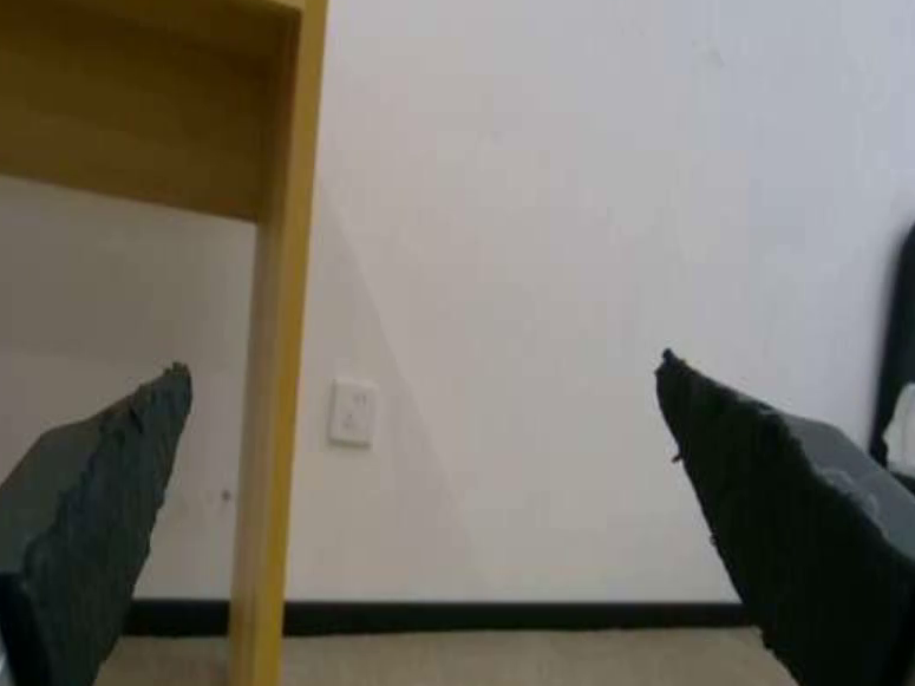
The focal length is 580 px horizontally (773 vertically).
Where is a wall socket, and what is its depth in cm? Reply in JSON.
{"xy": [353, 412], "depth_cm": 111.0}
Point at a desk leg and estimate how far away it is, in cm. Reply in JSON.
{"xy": [268, 433], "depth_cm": 62.0}
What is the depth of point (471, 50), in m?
1.104
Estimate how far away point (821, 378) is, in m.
1.415
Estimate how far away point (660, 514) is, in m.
1.319
